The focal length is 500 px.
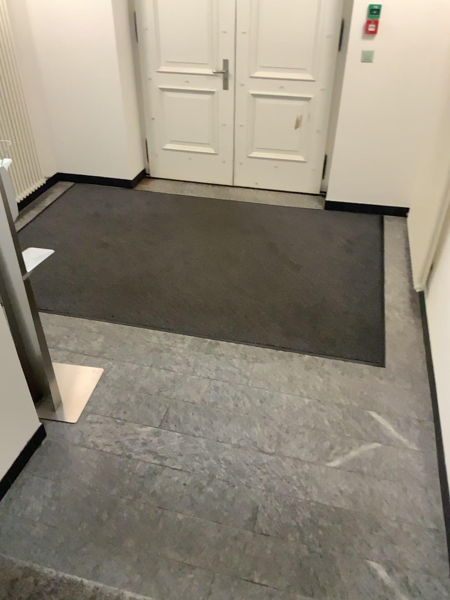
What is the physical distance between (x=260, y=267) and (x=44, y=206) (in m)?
2.06

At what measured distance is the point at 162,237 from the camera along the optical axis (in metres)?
4.20

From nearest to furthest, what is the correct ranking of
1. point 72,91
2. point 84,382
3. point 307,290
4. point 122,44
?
point 84,382 → point 307,290 → point 122,44 → point 72,91

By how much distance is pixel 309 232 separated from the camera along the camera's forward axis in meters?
4.28

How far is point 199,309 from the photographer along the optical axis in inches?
133

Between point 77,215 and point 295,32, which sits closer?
point 295,32

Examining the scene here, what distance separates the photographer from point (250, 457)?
2.42 metres

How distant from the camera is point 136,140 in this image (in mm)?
4738

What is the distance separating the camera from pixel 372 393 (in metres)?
2.75

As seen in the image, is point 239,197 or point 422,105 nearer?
point 422,105

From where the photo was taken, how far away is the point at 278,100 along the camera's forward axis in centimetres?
440

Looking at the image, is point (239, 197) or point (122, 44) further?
point (239, 197)

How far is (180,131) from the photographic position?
4.79m

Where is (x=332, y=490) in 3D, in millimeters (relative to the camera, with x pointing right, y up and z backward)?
(494, -891, -2270)

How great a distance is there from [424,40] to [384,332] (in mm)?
2194

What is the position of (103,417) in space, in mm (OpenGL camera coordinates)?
(-637, -652, -2635)

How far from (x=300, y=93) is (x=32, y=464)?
11.6 ft

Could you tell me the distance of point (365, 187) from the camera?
14.3 feet

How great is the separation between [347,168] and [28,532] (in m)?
3.57

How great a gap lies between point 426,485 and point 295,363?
967 millimetres

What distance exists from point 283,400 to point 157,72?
10.8ft

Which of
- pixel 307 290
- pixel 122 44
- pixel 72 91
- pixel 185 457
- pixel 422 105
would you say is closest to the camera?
pixel 185 457

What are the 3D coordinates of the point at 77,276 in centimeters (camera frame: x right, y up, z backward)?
(-109, 13, -370)
